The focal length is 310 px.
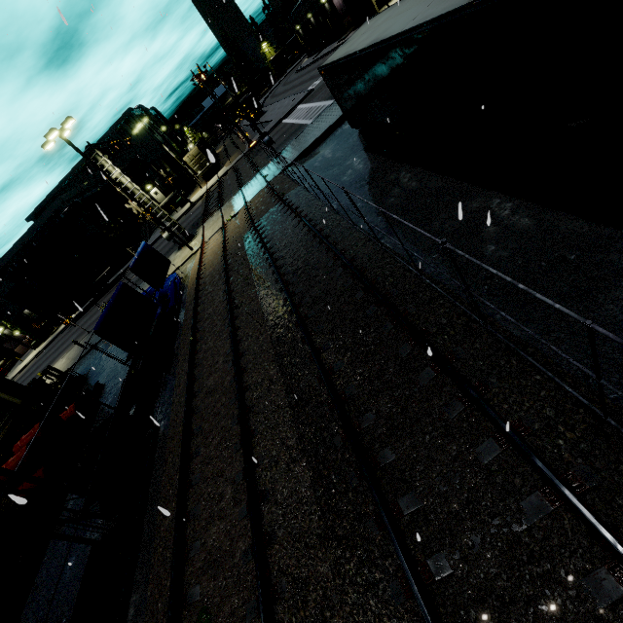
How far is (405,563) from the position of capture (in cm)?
394

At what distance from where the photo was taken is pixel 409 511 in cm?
443

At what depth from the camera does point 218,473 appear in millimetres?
7289

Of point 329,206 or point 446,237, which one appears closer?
point 446,237

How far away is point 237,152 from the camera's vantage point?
145ft

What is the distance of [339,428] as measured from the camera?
599 cm

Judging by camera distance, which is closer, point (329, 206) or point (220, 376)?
point (220, 376)

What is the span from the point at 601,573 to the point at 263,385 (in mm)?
6697

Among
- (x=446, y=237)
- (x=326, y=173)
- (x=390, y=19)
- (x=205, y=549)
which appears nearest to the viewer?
(x=205, y=549)

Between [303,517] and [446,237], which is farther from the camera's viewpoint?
[446,237]

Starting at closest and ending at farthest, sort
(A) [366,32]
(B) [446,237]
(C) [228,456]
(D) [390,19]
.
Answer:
1. (C) [228,456]
2. (B) [446,237]
3. (D) [390,19]
4. (A) [366,32]

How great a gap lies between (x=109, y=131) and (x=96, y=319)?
159 ft

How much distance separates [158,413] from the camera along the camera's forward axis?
1130 centimetres

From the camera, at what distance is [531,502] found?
372cm

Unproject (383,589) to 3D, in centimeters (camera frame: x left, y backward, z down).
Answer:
(-95, -412, 368)

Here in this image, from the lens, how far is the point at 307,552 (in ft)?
16.5

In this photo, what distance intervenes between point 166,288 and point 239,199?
29.5 ft

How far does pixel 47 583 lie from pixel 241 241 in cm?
1501

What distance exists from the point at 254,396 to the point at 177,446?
3015 millimetres

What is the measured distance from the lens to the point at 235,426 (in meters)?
7.94

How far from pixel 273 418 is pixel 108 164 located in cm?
2347

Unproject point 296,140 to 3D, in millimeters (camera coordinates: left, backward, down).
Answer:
(1193, -24625, -13505)

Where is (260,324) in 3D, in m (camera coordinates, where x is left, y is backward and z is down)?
(1.67, -10.16, 0.43)
